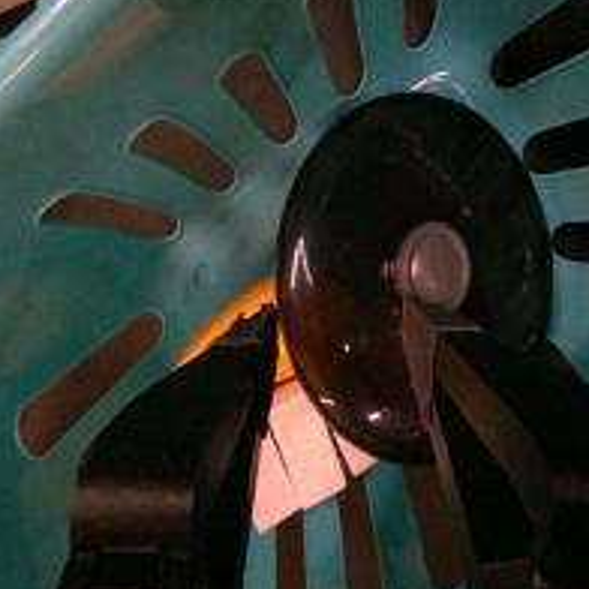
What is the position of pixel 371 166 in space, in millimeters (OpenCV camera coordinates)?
(30, -38, 184)

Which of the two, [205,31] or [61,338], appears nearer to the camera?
[205,31]

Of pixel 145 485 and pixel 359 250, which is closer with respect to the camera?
pixel 145 485

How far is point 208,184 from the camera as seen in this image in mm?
219

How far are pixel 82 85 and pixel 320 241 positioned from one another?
3.81 inches

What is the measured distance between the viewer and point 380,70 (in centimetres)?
21.1

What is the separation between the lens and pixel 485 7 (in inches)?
7.18

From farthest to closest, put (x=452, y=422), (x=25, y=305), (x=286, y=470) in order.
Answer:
1. (x=286, y=470)
2. (x=25, y=305)
3. (x=452, y=422)

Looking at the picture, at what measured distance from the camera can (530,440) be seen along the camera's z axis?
0.07m

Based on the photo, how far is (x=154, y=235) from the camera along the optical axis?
22.6 centimetres

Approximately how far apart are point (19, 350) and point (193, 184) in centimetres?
8.5

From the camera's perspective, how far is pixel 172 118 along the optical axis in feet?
0.53

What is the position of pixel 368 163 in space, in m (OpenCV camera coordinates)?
(0.029, -0.039, 0.184)

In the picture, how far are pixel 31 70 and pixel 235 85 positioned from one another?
75 mm

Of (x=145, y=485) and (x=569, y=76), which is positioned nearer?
(x=145, y=485)

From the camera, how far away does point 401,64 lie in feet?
0.70

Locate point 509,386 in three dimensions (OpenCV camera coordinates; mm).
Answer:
(41, 13, 89)

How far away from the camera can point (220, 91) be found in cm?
16.3

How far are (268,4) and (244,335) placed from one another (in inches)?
2.96

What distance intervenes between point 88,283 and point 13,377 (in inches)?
1.70

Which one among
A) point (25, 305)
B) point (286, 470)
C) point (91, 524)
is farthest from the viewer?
point (286, 470)

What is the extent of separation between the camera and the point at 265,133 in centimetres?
21.0

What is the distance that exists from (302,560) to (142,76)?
172 mm
